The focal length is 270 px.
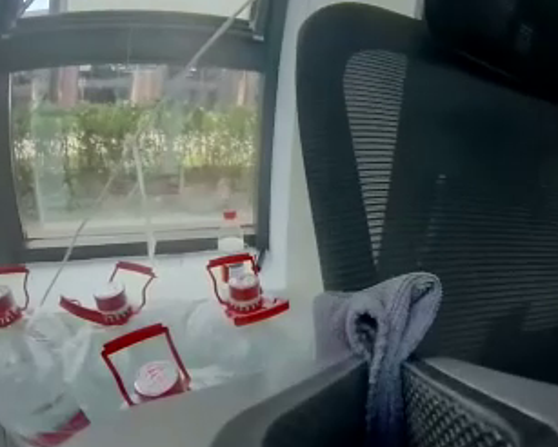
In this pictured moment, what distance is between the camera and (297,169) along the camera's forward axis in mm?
687

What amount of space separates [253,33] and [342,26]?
2.478 ft

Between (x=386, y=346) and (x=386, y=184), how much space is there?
142 mm

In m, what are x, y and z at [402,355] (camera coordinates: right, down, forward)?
(0.043, 0.050, 0.089)

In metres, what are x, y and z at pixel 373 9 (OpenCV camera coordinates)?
(0.068, -0.187, 0.194)

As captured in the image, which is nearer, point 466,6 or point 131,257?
point 466,6

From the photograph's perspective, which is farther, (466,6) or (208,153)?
(208,153)

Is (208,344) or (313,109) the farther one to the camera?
(208,344)

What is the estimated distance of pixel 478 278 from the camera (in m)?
0.193

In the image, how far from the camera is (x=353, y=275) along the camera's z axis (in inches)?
7.68

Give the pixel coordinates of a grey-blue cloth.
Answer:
[378,304]

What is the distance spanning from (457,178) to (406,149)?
5.3 centimetres

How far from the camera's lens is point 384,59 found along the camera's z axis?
7.88 inches

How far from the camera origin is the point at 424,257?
19.9cm

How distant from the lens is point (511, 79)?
0.577ft

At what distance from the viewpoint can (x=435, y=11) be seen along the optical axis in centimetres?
15.3

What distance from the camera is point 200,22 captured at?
76.5 centimetres

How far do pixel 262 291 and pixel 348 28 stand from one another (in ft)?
1.733
